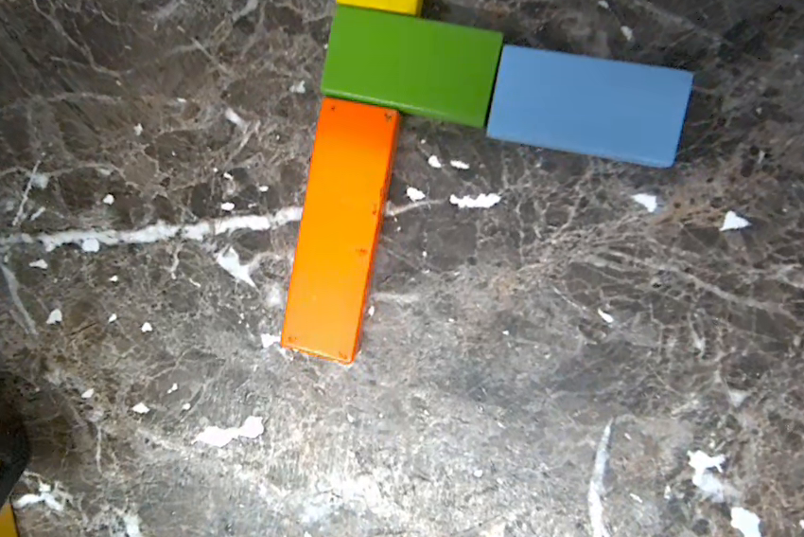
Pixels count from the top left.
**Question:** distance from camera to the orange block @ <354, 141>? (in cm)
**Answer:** approx. 23.0 centimetres

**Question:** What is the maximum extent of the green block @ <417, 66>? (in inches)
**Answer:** approx. 2.3 inches

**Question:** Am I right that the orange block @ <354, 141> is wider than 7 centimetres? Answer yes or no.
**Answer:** no

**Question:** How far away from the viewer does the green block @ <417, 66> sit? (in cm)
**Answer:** approx. 22.1 centimetres

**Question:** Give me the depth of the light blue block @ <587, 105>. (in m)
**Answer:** approx. 0.209 metres

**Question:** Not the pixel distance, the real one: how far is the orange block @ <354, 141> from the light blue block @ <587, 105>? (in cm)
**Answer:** approx. 7.9 centimetres

